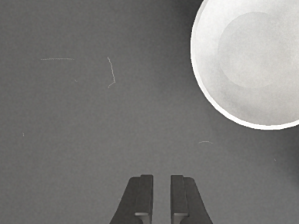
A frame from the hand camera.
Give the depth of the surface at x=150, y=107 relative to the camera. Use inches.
9.4 inches or so.
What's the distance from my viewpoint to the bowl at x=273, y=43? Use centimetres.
The bowl at x=273, y=43 sits about 22.7 centimetres away.
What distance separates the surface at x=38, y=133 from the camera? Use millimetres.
Looks like 243 millimetres.
